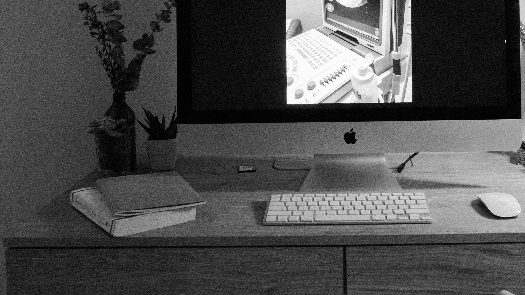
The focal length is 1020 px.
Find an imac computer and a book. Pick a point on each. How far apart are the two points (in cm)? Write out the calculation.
Imac computer: at (348, 40), depth: about 189.4 cm
Book: at (125, 224), depth: about 168.4 cm
Offset across the image: about 48.9 cm
Depth offset = 189.4 - 168.4 = 21.0 cm
Total distance = sqrt(offset across the image^2 + depth offset^2) = sqrt(48.9^2 + 21.0^2) = 53.2 cm
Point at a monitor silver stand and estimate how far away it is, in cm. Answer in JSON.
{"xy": [349, 173], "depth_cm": 192.6}
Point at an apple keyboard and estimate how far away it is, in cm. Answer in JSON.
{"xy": [347, 208], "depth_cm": 174.5}
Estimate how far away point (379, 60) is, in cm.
190.2
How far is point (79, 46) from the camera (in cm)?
220.2
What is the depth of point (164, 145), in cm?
201.7
